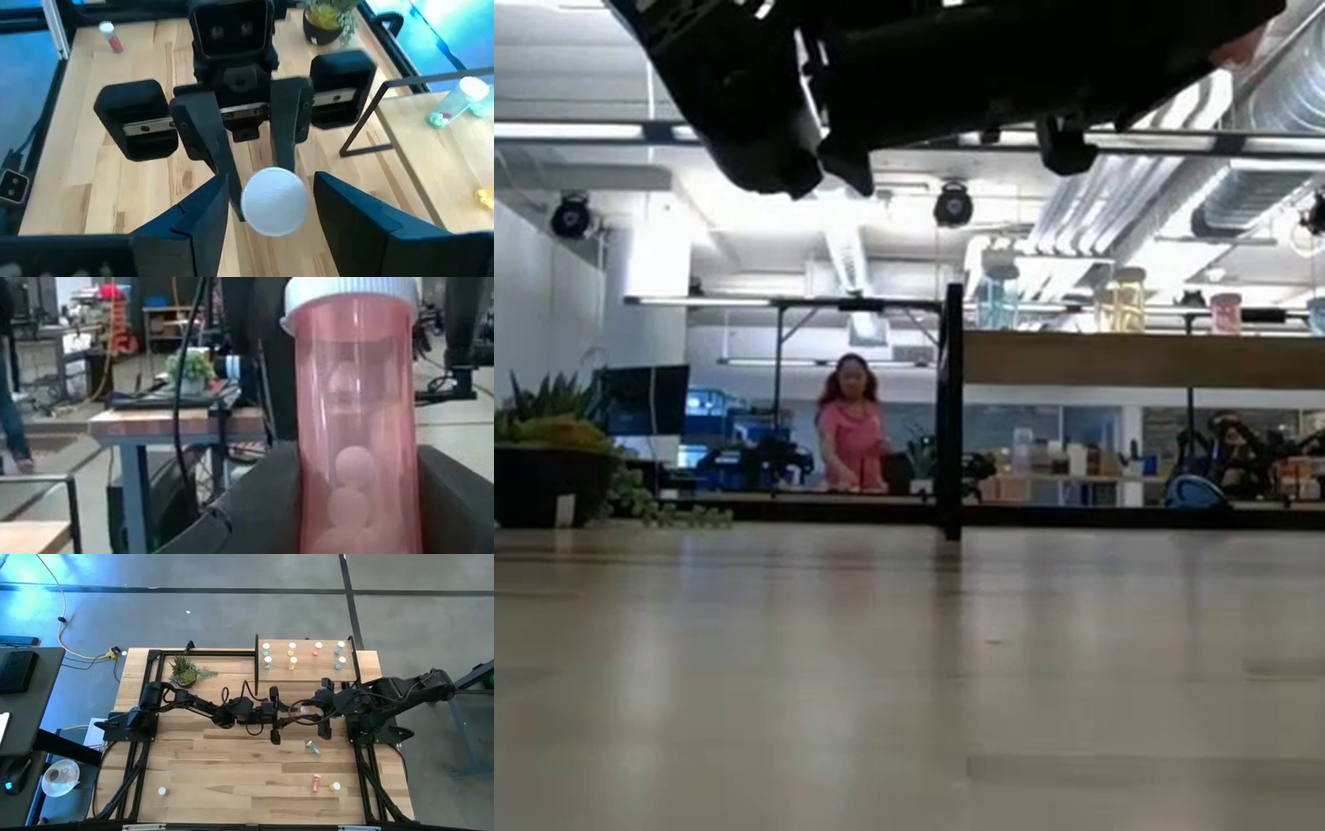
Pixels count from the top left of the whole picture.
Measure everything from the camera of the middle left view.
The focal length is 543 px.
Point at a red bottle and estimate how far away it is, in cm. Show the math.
Location: (356, 464)
Endpoints: (300, 449), (417, 444)
Apparent size = sqrt((417 - 300)^2 + (449 - 444)^2) = 117 px
True size ≈ 2.2 cm
Distance from the camera = focal length * true size / apparent size = 543 * 2.2 / 117 = 10.2 cm
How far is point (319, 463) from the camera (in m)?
0.099
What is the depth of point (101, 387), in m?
5.131
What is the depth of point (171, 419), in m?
1.406
